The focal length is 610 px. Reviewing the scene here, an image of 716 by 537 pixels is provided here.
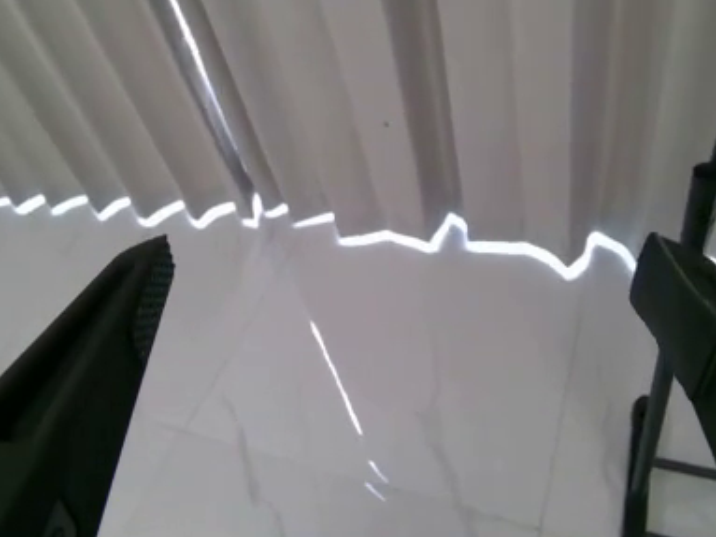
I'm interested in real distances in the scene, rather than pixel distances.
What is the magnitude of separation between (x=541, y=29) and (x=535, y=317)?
0.593 meters

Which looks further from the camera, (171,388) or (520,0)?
(171,388)

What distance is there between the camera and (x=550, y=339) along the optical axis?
4.157 ft

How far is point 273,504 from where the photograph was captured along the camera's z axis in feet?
3.829

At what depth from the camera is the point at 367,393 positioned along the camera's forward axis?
4.205ft

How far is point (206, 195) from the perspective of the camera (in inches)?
64.23

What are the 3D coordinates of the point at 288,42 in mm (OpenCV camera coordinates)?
(-130, -423, 1144)

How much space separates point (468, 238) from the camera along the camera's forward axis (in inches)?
55.81

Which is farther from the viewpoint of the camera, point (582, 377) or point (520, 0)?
point (582, 377)

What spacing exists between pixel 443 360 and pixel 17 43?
3.950ft

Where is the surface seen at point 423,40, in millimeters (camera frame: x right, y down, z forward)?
(116, -408, 1097)

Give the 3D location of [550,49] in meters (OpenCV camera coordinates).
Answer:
(0.309, -0.352, 0.986)

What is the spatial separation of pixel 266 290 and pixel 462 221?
19.75 inches

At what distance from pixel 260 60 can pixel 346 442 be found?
2.601ft

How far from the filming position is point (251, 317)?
1465 millimetres

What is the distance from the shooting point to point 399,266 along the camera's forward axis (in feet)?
4.742

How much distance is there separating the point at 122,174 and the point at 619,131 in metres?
1.211

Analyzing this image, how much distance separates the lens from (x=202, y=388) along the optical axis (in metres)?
1.378

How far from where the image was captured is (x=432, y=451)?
1.177 metres

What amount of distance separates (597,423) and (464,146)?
58.6 centimetres

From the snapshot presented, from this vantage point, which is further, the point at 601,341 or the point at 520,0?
the point at 601,341
